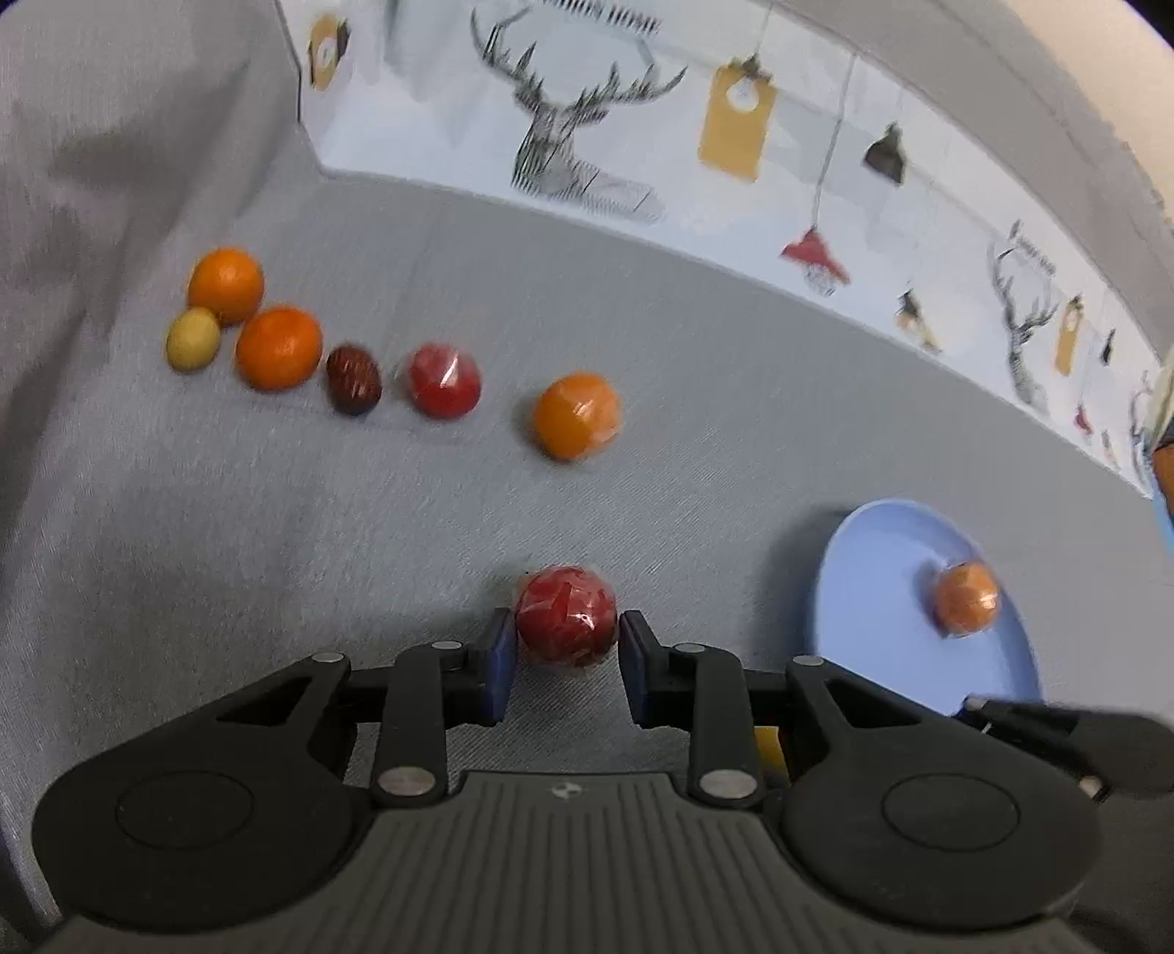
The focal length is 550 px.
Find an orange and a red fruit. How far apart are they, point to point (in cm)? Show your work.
Orange: pixel (279, 346), depth ≈ 19.3 cm
Red fruit: pixel (564, 614), depth ≈ 14.6 cm
Offset in the image plane ≈ 14.9 cm
Depth offset = 19.3 - 14.6 = 4.7 cm
Distance = √(offset in the image plane² + depth offset²) = √(14.9² + 4.7²) = 15.6 cm
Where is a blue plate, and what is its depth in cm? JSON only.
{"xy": [874, 624], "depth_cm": 23.8}
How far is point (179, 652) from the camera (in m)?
0.139
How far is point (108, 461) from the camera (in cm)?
15.9
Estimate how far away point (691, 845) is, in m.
0.050
